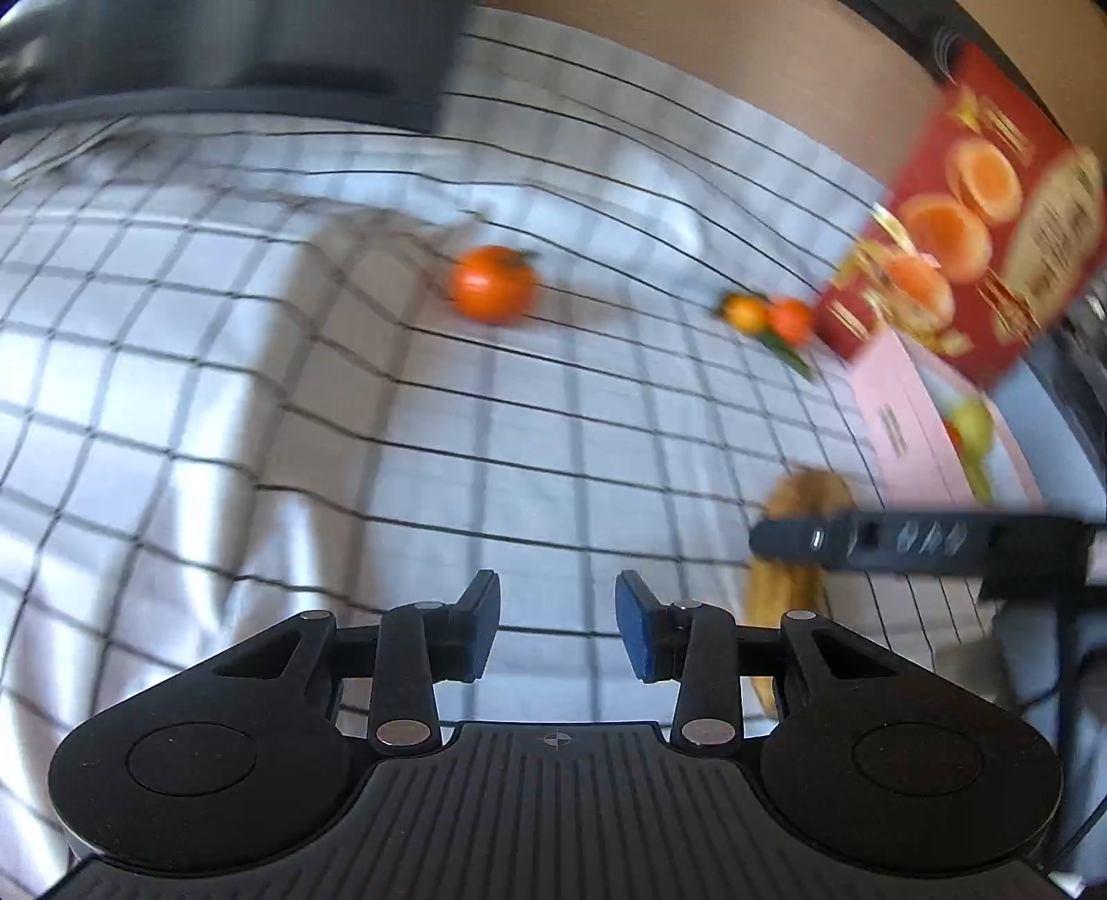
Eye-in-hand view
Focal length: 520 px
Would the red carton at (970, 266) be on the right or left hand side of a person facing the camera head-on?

left

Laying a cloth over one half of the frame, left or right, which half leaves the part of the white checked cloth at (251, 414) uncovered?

right

